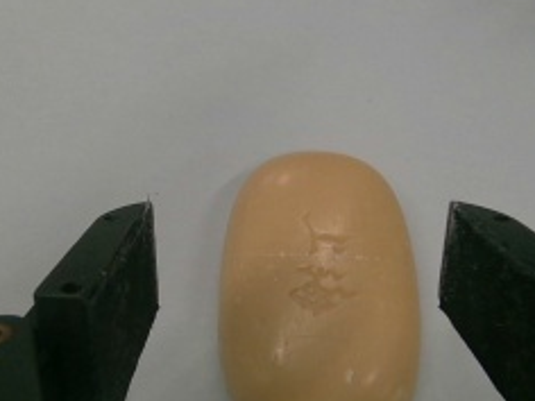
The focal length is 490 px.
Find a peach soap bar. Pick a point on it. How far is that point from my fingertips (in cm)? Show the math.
Where the fingertips would meet: at (289, 241), depth ≈ 11.4 cm
Peach soap bar: at (320, 297), depth ≈ 13.3 cm
Ahead = object depth - fingertip depth = 13.3 - 11.4 = 1.9 cm
Right of the fingertips ≈ 1.0 cm
Down from the fingertips ≈ 1.7 cm
Straight-line distance = √(ahead² + right² + down²) = √(1.9² + 1.0² + 1.7²) = 2.7 cm
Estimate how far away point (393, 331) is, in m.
0.129
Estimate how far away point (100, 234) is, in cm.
8.6
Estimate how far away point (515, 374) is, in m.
0.077
